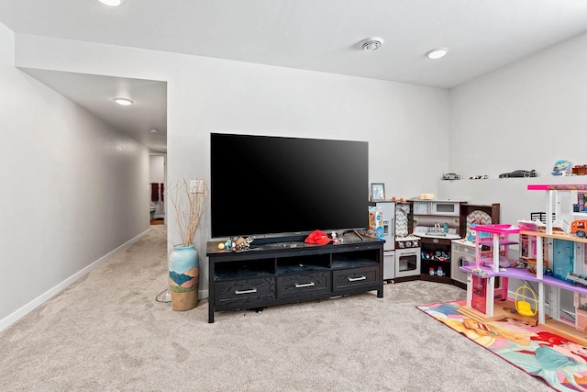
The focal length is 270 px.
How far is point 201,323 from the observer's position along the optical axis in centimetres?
228

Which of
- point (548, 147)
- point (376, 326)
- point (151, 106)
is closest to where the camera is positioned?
point (376, 326)

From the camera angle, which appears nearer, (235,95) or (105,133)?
(235,95)

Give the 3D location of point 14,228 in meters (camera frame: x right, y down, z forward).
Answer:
(-2.40, 0.28, 2.33)

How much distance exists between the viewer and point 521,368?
5.55 feet

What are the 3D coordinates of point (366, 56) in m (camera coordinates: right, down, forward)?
(0.76, -1.46, 2.84)

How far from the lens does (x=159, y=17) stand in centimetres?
217

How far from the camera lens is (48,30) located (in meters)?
2.31

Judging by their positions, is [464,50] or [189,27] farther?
[464,50]

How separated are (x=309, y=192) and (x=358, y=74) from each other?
166cm

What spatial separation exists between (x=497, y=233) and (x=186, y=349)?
105 inches

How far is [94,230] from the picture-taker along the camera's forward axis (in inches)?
152

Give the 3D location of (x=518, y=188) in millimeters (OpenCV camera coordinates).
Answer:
(2337, -76, 2812)

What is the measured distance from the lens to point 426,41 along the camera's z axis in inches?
100

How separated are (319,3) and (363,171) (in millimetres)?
1625

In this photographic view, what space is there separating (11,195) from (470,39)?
4.29 meters

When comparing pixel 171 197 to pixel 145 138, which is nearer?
pixel 171 197

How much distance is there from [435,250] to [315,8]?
2.92 metres

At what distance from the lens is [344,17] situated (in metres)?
2.18

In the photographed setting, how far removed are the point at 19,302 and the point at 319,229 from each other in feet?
9.08

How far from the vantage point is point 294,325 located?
2252mm

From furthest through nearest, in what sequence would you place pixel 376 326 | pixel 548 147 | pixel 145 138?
1. pixel 145 138
2. pixel 548 147
3. pixel 376 326

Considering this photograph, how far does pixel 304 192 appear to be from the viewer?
278 cm
